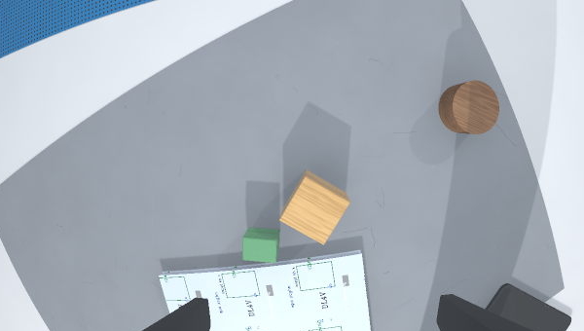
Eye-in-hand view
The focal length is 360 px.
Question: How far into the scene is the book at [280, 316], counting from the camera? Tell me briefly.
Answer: About 33.8 cm from the camera.

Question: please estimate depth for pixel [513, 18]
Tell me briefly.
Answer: Somewhere near 30.1 cm.

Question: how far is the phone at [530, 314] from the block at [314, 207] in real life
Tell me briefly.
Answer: My estimate is 29.6 cm.

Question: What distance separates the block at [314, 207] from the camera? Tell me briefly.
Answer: Approximately 29.1 cm.

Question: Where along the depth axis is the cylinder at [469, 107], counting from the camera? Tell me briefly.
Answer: About 27.9 cm from the camera.

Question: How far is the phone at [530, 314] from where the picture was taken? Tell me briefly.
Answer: The camera is 32.7 cm from the phone at [530, 314].

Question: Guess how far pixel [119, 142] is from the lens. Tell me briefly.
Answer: 33.9 cm.

